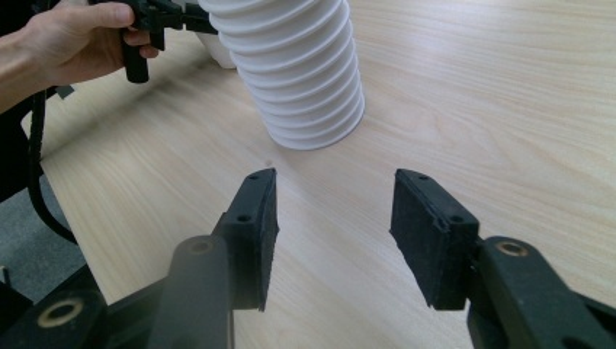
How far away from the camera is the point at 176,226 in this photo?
243mm

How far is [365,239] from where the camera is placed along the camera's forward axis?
0.194 meters

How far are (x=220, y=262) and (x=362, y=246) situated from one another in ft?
0.461

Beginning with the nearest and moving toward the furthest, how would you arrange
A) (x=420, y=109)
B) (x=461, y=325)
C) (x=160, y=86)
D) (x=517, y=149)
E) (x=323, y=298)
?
(x=461, y=325), (x=323, y=298), (x=517, y=149), (x=420, y=109), (x=160, y=86)

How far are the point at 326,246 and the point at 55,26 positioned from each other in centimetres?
31.0

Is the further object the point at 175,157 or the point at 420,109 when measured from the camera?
the point at 175,157

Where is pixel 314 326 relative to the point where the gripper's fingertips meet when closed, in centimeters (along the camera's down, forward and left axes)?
(7.7, 6.0, 0.5)

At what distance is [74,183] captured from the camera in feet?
1.036

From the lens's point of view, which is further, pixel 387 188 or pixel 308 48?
pixel 387 188

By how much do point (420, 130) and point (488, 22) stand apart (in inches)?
5.60

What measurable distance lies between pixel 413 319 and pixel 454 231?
11.0 cm

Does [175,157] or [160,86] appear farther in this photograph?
[160,86]

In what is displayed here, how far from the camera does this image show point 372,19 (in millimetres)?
340

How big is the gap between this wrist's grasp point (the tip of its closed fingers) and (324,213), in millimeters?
103

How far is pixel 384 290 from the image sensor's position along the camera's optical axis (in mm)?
173

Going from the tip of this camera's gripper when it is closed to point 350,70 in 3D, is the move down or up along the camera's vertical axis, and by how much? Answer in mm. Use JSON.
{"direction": "up", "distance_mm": 79}

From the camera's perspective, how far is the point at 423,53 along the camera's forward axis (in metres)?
0.283

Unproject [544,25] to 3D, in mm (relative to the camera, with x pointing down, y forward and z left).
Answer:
(-124, 262, -198)

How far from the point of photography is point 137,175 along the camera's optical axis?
29.4 centimetres

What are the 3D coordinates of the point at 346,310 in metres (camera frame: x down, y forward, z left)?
(0.075, 0.173, -0.021)

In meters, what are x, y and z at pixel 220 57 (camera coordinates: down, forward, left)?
(-0.130, 0.350, 0.097)

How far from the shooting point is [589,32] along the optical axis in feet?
0.798

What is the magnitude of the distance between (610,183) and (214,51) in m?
0.348

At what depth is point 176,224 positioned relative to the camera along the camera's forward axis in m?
0.244

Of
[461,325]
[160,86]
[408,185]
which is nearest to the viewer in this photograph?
[408,185]

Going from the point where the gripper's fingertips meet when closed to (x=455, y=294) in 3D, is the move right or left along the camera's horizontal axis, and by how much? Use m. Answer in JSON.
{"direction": "right", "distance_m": 0.027}
